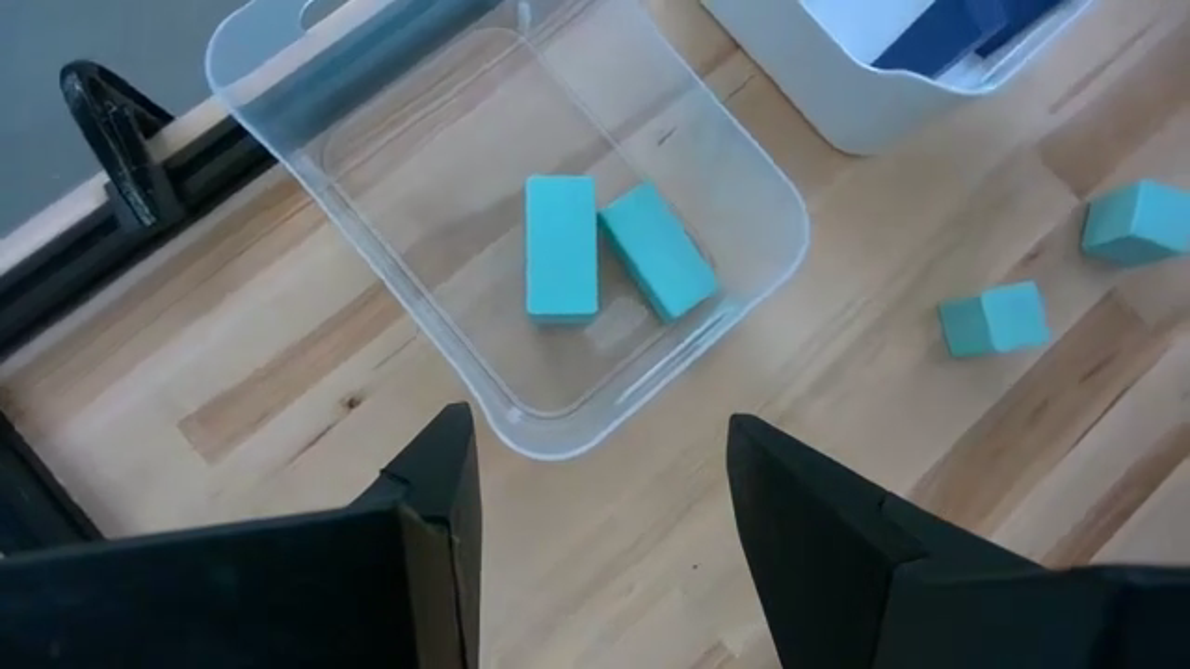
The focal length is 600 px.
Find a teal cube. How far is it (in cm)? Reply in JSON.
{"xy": [655, 248], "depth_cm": 27.6}
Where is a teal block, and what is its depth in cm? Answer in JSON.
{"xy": [1138, 220], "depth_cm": 29.1}
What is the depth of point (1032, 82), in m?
0.328
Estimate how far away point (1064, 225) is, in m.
0.320
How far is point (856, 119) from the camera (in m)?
0.283
